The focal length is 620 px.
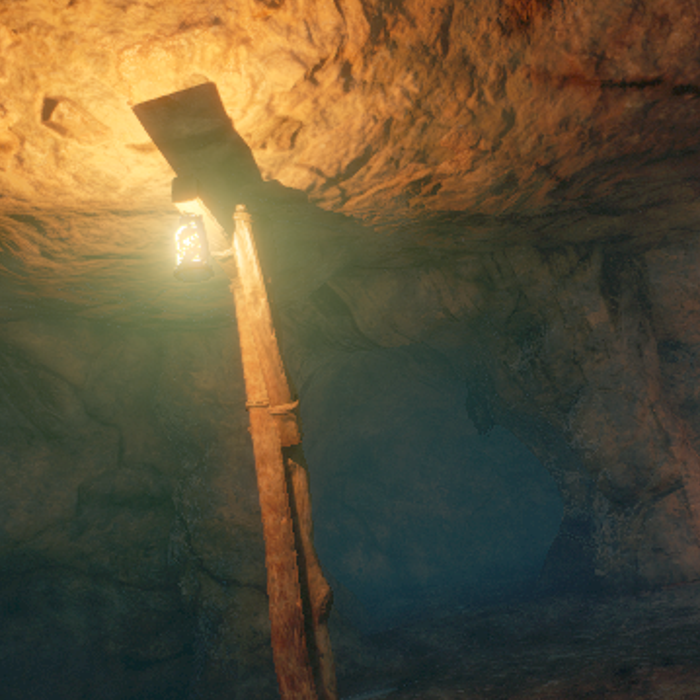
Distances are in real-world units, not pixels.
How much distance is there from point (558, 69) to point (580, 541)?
928 cm

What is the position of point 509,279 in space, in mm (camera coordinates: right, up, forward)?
(2454, 1068, 9175)

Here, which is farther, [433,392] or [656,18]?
[433,392]

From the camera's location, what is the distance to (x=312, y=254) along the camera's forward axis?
7.45 m

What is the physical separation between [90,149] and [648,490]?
876cm

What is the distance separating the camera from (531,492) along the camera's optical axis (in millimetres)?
17556

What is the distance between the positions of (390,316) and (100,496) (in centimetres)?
491

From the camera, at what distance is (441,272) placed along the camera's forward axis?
359 inches

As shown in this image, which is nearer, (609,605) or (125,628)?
(609,605)

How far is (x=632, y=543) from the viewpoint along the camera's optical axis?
9.09 m

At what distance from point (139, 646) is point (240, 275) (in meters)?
6.77

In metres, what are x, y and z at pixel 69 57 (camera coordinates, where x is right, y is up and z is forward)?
(-1.64, 1.76, 3.98)

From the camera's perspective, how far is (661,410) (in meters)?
9.38

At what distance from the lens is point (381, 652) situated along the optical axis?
870cm

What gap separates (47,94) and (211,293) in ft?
11.9

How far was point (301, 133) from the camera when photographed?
4.91m

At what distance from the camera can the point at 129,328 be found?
9257mm

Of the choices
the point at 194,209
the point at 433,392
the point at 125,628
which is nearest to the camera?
the point at 194,209

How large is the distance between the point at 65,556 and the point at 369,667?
4.54m

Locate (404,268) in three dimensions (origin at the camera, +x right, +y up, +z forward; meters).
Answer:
(0.83, 1.19, 8.96)

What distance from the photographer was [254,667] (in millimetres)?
8259

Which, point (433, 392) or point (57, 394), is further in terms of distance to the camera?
point (433, 392)

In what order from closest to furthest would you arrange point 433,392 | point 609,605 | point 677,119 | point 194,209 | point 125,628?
point 194,209
point 677,119
point 609,605
point 125,628
point 433,392
